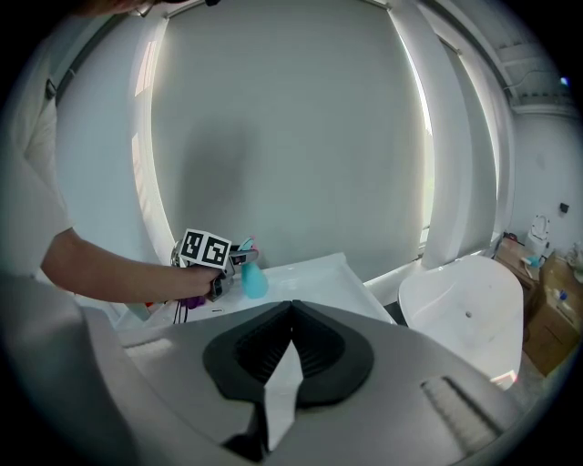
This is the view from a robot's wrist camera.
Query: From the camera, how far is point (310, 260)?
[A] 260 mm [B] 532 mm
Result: [B]
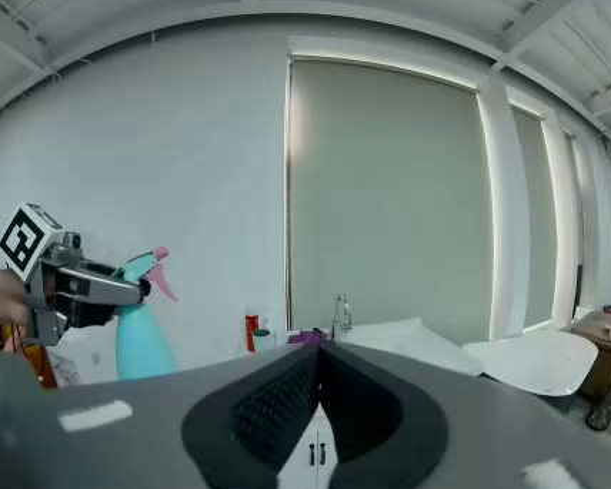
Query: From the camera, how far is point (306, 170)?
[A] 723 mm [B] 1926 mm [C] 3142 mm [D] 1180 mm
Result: [D]
